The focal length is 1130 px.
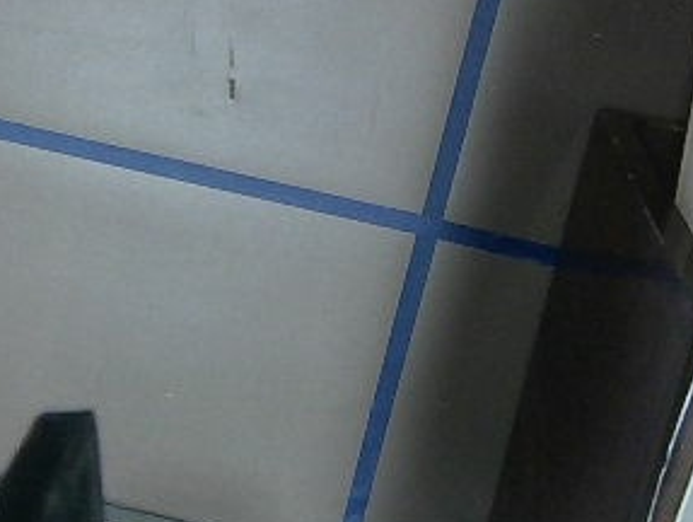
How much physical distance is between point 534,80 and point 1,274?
26.9cm

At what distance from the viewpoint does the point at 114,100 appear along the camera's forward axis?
1.665 feet

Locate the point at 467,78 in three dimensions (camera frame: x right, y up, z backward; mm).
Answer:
(53, 80, -489)

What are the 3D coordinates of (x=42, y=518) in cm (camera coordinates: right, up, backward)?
(-3.2, -2.7, -12.3)

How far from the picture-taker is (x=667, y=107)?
1.600ft

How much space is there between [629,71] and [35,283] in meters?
0.295

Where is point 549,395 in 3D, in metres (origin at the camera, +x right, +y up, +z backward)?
(0.086, -0.056, -0.487)

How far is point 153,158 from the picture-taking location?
51.7 cm

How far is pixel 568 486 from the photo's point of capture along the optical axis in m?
0.421

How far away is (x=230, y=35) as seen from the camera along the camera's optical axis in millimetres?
490

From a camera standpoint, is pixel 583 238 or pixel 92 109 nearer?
pixel 583 238

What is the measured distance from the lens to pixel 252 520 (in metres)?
0.594

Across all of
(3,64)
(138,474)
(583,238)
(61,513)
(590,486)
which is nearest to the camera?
(61,513)

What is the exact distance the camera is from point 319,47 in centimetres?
48.9

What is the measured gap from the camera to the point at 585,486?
39.7 centimetres

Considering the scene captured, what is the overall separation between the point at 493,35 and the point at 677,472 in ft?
0.752

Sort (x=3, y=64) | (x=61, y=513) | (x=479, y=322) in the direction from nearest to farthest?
(x=61, y=513), (x=3, y=64), (x=479, y=322)

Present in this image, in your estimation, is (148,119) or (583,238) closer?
(583,238)

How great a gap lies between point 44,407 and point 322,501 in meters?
0.147

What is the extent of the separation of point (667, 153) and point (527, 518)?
16.3 centimetres

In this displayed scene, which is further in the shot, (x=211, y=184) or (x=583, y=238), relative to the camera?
(x=211, y=184)

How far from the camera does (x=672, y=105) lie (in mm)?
487

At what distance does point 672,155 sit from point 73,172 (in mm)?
269
